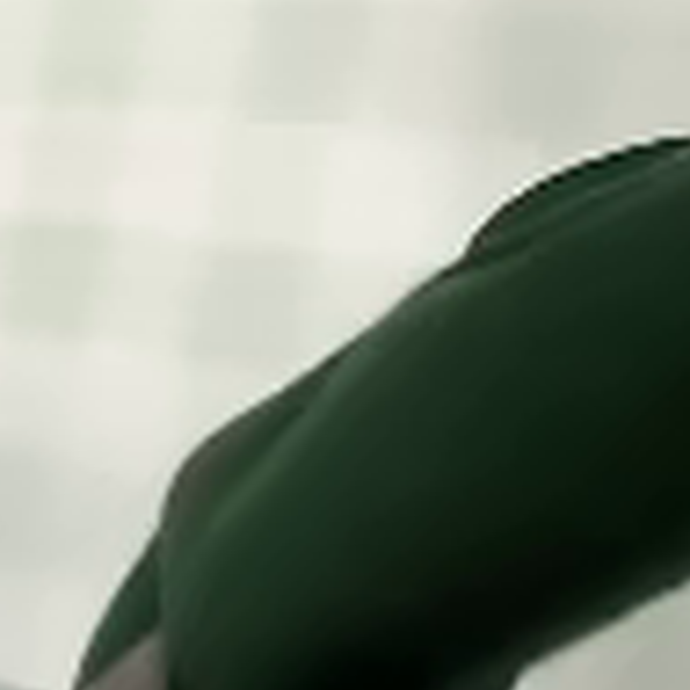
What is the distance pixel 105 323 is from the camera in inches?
21.82

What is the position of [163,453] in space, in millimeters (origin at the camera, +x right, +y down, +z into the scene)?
(-60, 36, 545)

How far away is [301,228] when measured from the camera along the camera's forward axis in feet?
1.709

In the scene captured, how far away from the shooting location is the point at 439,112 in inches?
19.72

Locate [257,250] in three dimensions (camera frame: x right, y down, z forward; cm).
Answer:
(-2.8, -3.0, 52.9)

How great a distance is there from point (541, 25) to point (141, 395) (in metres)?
0.176

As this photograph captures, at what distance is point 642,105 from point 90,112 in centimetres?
18.7

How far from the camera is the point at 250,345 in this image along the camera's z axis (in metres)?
0.532

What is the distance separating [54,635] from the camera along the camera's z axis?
561 mm

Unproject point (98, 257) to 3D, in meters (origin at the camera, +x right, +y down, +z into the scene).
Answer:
(-0.083, -0.029, 0.554)

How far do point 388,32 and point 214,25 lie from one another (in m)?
0.061

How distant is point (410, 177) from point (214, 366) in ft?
0.297

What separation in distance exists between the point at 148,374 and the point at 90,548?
0.063 metres

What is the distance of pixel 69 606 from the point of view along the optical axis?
55.9 cm

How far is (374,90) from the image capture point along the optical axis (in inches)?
20.06

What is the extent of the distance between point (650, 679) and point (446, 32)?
197 millimetres

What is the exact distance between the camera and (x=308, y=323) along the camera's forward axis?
20.57 inches

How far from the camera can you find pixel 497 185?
19.43 inches
